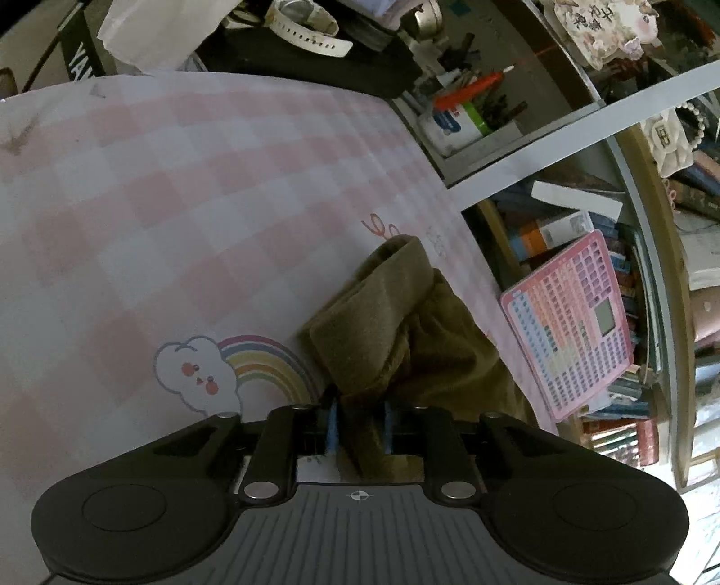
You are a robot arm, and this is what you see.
- What's the range from the camera to pixel 621,141, in centimeters?
- 38.4 centimetres
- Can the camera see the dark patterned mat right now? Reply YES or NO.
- NO
- Does this frame include the pink checked desk mat? Reply YES or NO.
- YES
